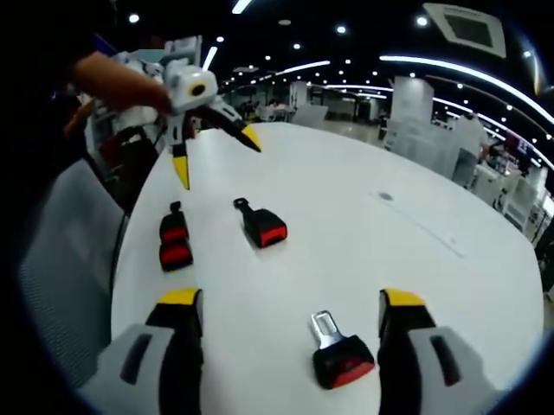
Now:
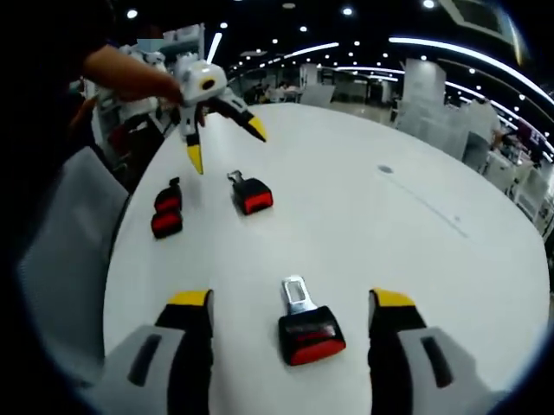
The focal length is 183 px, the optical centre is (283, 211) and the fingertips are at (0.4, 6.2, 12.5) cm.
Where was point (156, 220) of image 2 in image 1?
[164, 253]
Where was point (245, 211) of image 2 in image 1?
[260, 244]
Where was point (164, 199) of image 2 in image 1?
[169, 228]
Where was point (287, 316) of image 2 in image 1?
[321, 348]
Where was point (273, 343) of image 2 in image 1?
[307, 373]
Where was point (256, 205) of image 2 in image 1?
[271, 238]
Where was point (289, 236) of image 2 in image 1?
[307, 270]
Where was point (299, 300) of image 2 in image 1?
[329, 332]
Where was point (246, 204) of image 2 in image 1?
[261, 237]
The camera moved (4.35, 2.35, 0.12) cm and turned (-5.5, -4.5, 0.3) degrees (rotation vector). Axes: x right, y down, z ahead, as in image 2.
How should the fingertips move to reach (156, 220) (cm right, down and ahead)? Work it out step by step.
In image 1: (164, 253)
Lens distortion: too large to triangulate
Depth by eye ≈ 22.5 cm
Right of the camera ≈ -19.0 cm
Down from the camera ≈ 1.4 cm
Offset = (right, down, depth) - fingertips = (-19.0, 1.4, 22.5) - (0.4, 6.2, 12.5) = (-19.4, -4.8, 10.0) cm
Between the fingers? no
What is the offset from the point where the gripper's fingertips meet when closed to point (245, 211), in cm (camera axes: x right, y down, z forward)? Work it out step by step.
In image 1: (260, 244)
Lens distortion: small
Without the rotation = (260, 244) rotated by (5.5, 4.5, -0.3) degrees = (275, 226)
Disparity in x = 275 - 245 = 30 px
Pixels from centre = 275 - 283 = -8 px
Depth = (focal length * move right - pixels from centre * move ahead) / disparity = (183 * 4.35 - (-8) * 0.12) / 30 = (796.05 - (-0.96)) / 30 = 797.01 / 30 = 26.6 cm
Right of the camera = (x - centre x) * depth / focal length = (245 - 283) * 26.6 / 183 = -5.5 cm
Down from the camera = (y - centre y) * depth / focal length = (211 - 211) * 26.6 / 183 = 0.0 cm
Offset = (right, down, depth) - fingertips = (-5.5, 0.0, 26.6) - (0.4, 6.2, 12.5) = (-5.9, -6.2, 14.1) cm
Between the fingers? no
